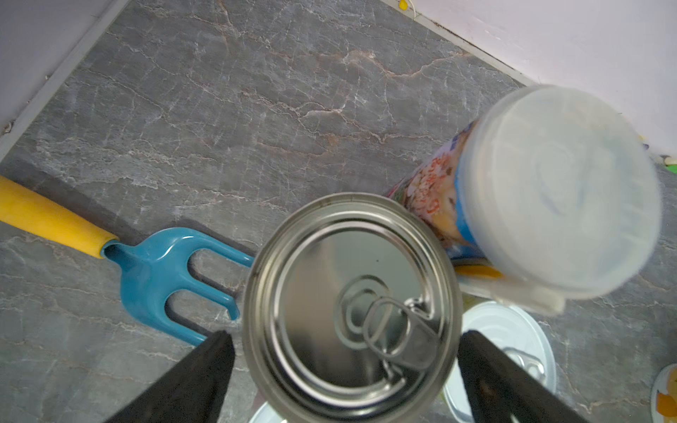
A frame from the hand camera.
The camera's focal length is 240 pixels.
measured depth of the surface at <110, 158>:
7.7 in
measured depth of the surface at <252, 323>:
3.5 in
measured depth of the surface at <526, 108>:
3.0 in
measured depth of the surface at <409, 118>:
9.2 in
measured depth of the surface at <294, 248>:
3.7 in
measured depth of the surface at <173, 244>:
7.2 in
